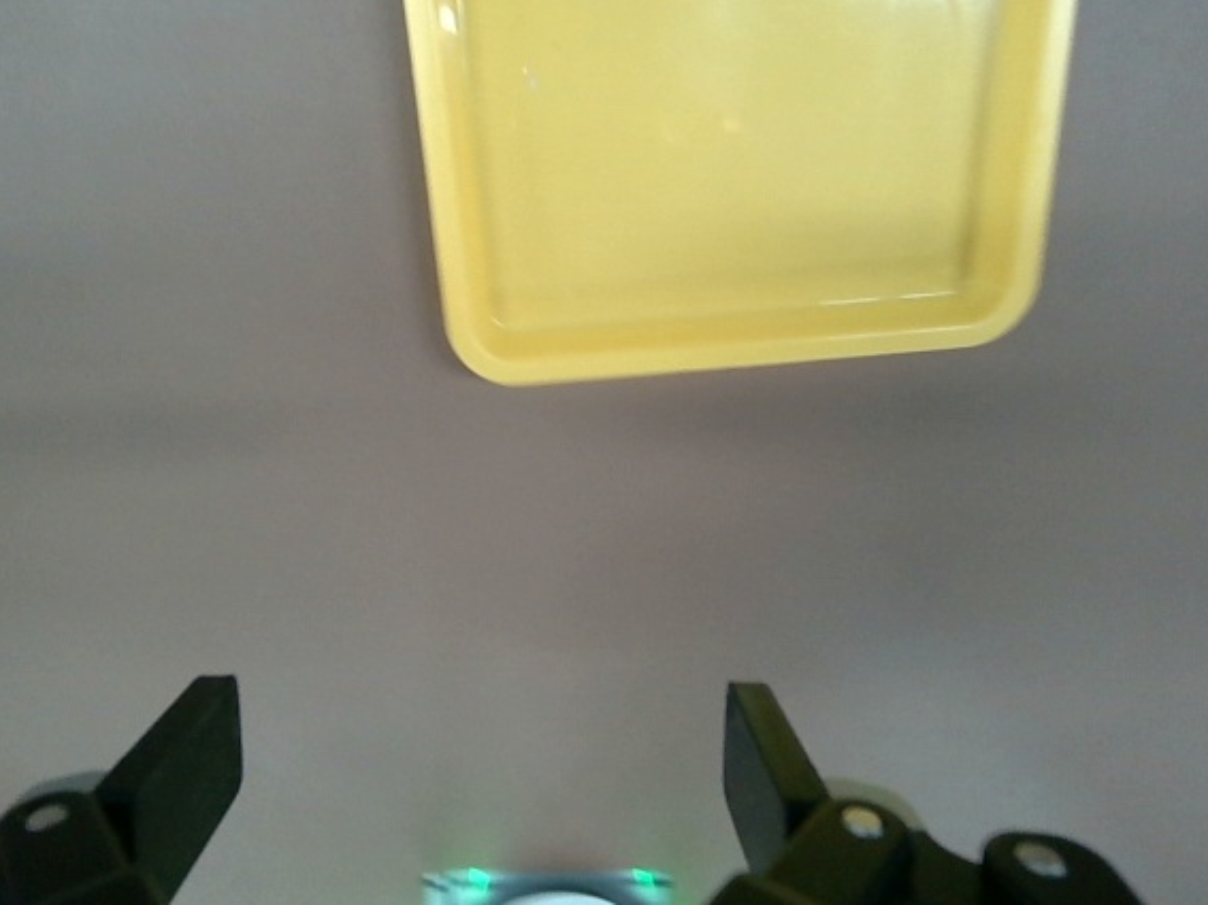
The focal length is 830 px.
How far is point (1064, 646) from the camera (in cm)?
58.1
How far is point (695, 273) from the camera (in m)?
0.484
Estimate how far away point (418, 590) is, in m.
0.558
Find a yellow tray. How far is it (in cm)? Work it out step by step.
Pixel: (731, 120)
Endpoints: (420, 135), (1059, 135)
Size in the image = 1059 - 420 = 639 px
True size ~ 34.0 cm
Distance = focal length * true size / size in the image = 830 * 34.0 / 639 = 44.2 cm
